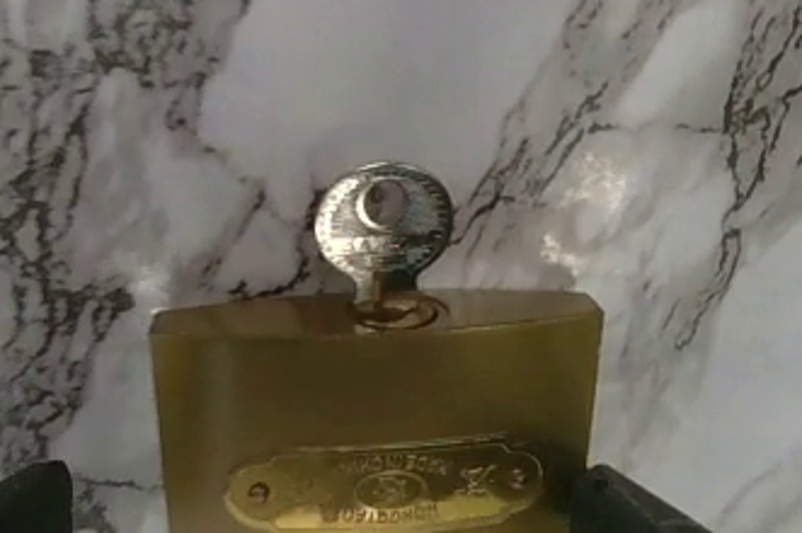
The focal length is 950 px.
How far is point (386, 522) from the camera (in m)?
0.142
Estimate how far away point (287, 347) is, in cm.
13.3
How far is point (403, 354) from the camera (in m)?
0.135
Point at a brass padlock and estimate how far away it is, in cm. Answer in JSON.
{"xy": [371, 449], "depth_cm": 13.9}
